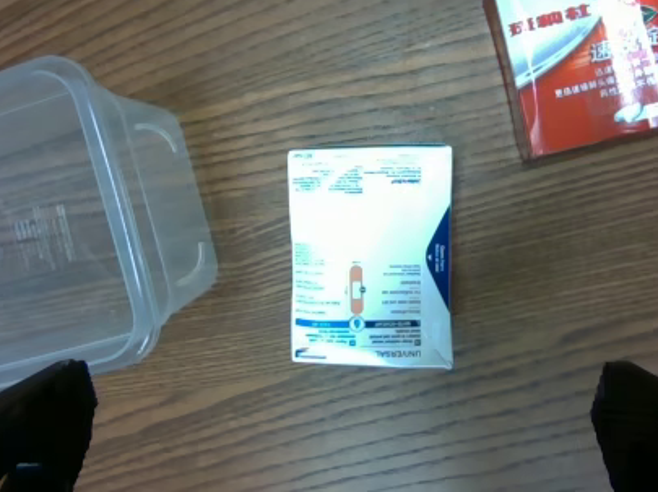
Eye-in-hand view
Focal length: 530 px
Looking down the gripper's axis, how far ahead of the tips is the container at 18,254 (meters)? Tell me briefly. About 0.218 meters along the axis.
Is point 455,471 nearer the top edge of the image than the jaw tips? No.
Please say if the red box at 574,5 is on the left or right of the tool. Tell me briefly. Pretty sure it's right.
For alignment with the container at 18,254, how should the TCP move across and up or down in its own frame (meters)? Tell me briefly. It's 0.206 meters to the left and 0.102 meters down.
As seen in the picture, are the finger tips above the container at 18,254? No.
